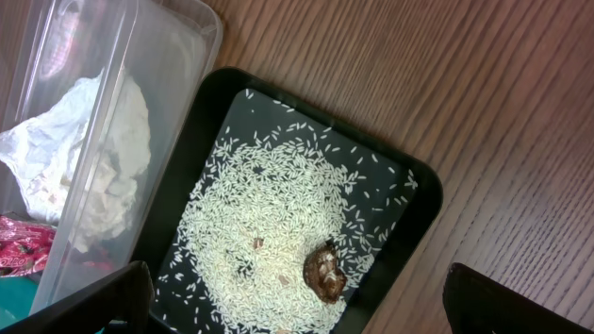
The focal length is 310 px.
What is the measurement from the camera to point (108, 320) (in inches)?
2.96

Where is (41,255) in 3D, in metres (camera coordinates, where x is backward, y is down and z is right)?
(-0.293, 0.086, -0.248)

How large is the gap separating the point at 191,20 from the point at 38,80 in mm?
180

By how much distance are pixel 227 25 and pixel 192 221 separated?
0.574ft

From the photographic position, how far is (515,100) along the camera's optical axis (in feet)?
0.703

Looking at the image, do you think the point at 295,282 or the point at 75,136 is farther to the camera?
the point at 75,136

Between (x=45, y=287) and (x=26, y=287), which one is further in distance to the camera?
(x=26, y=287)

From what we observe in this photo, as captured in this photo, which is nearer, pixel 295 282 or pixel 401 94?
pixel 401 94

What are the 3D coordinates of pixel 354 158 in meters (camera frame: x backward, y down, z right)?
(-0.244, -0.006, 0.045)

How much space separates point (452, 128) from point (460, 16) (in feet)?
0.260

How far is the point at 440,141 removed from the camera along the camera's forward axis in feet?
0.749

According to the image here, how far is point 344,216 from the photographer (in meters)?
0.250

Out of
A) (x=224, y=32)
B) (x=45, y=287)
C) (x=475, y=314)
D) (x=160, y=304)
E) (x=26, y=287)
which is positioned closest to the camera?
(x=475, y=314)

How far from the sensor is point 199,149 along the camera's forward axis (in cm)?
26.4

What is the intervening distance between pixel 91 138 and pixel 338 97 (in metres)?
0.182

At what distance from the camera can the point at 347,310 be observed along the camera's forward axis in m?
0.260

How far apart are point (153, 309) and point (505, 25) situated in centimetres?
39.1

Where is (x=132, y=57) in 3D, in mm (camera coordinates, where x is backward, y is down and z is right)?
(-266, -96, -144)

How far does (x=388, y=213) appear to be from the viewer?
0.243 m

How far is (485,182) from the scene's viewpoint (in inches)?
8.85

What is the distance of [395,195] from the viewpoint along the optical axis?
241mm

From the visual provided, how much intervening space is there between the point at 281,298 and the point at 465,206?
17.0cm

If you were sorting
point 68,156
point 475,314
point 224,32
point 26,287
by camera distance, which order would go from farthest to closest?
point 26,287 > point 68,156 > point 224,32 > point 475,314
